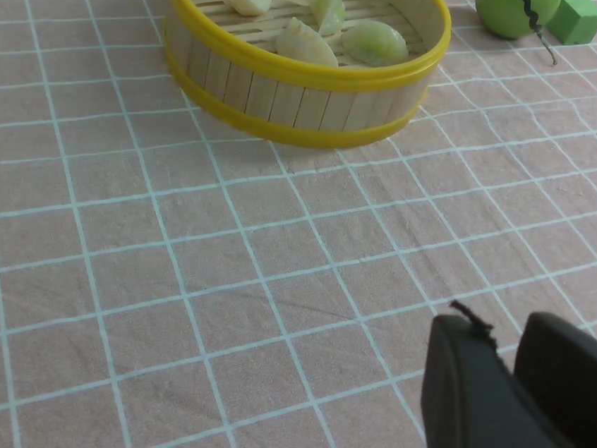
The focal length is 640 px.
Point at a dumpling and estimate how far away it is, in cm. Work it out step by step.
Pixel: (373, 43)
Edges: (345, 51), (402, 36)
Span in pixels = sqrt((402 - 345)**2 + (51 - 36)**2) = 59 px
Physical span ~ 4.6 cm
Distance = focal length * physical span / span in pixels = 640 * 4.6 / 59 = 49.9 cm
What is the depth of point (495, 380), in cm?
9.3
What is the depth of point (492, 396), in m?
0.090
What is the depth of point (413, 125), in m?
0.532
